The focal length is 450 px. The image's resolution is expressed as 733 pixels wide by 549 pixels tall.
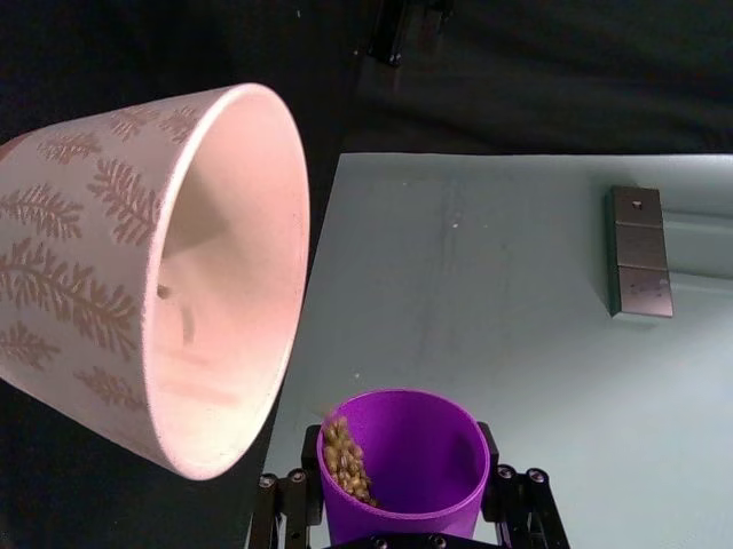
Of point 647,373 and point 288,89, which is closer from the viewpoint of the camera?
point 288,89

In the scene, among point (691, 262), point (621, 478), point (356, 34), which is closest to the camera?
point (356, 34)

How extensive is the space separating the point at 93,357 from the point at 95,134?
6.2cm

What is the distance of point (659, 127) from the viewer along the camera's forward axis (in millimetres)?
836

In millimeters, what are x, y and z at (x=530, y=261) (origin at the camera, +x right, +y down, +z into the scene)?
(313, -26, 853)

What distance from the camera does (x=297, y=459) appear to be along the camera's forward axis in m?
0.738

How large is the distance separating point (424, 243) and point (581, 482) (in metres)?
0.482

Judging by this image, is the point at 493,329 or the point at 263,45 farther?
the point at 493,329

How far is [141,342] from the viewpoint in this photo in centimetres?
9.9

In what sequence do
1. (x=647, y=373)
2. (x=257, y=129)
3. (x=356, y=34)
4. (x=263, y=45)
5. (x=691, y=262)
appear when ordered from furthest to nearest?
(x=691, y=262)
(x=647, y=373)
(x=356, y=34)
(x=263, y=45)
(x=257, y=129)

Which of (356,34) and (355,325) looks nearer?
(356,34)

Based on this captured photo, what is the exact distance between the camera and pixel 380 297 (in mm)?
841

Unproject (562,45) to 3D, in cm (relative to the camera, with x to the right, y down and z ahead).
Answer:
(34.5, -40.3, 78.1)

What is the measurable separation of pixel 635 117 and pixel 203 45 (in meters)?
0.852

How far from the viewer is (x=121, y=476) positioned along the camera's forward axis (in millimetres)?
234

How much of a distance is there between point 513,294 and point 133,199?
0.796 m

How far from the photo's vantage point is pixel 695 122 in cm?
82.8

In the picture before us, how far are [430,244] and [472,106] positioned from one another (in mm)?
278

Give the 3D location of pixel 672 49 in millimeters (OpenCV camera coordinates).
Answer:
(515, -379, 749)

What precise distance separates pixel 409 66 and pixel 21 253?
0.869 meters

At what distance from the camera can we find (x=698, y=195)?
0.884 meters

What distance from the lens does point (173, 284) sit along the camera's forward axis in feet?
0.706

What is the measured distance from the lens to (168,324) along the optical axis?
0.208 metres
